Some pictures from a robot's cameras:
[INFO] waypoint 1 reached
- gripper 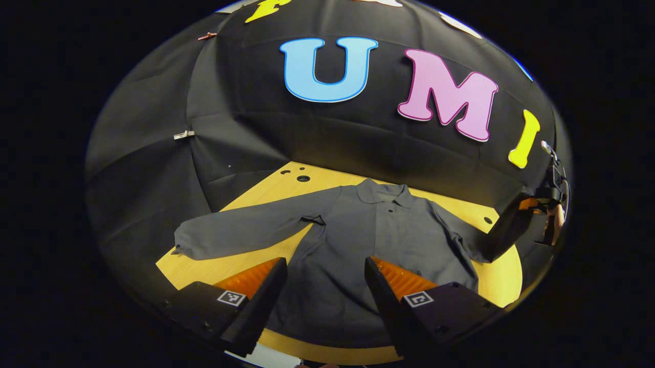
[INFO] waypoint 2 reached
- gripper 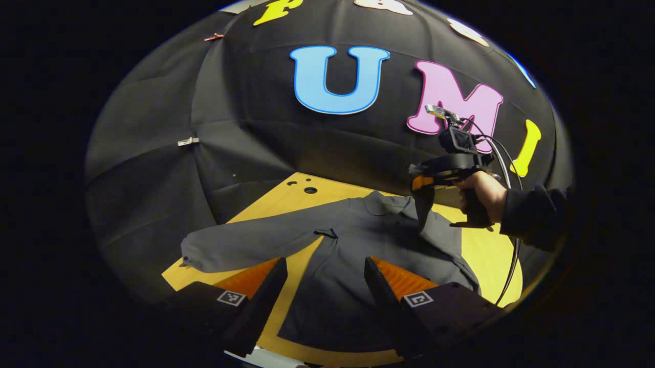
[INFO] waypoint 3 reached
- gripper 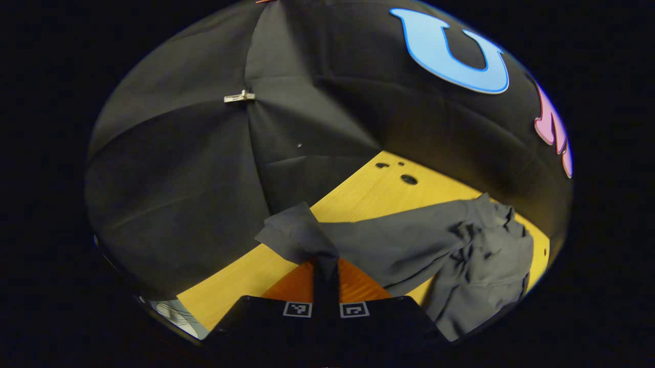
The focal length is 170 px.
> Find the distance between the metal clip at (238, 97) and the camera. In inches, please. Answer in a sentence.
Along the camera's viewing axis, the metal clip at (238, 97) is 15.6 inches out.
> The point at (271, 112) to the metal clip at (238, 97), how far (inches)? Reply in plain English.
Straight-line distance, the point at (271, 112) to the metal clip at (238, 97): 5.4 inches.
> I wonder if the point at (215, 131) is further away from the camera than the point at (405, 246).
yes
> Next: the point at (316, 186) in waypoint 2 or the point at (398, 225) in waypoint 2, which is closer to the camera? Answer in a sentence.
The point at (316, 186) in waypoint 2 and the point at (398, 225) in waypoint 2 differ in depth, and the closer of them is the point at (398, 225) in waypoint 2.
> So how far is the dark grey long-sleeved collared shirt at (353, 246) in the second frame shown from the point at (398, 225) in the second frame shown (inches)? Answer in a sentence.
As the crow flies, the dark grey long-sleeved collared shirt at (353, 246) in the second frame shown to the point at (398, 225) in the second frame shown is 6.9 inches.
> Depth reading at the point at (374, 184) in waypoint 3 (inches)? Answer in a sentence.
The camera sees the point at (374, 184) in waypoint 3 at a depth of 15.7 inches.
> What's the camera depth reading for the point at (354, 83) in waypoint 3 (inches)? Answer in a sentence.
The depth of the point at (354, 83) in waypoint 3 is 15.7 inches.
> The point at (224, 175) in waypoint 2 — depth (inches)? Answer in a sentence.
Looking through the camera, the point at (224, 175) in waypoint 2 is about 27.0 inches away.
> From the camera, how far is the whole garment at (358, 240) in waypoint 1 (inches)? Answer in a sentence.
Along the camera's viewing axis, the whole garment at (358, 240) in waypoint 1 is 13.9 inches out.
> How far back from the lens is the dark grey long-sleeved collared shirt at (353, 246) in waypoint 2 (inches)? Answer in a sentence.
The dark grey long-sleeved collared shirt at (353, 246) in waypoint 2 appears at a camera distance of 14.7 inches.
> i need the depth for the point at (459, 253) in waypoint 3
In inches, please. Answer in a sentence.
The range from the camera to the point at (459, 253) in waypoint 3 is 7.8 inches.
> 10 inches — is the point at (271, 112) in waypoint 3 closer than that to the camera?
no
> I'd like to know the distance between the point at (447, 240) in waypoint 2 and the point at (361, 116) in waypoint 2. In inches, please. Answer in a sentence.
From the point at (447, 240) in waypoint 2 to the point at (361, 116) in waypoint 2 it is 20.5 inches.
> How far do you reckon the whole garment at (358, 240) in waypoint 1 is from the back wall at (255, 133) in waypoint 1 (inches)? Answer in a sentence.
The real-world distance between the whole garment at (358, 240) in waypoint 1 and the back wall at (255, 133) in waypoint 1 is approximately 26.6 inches.
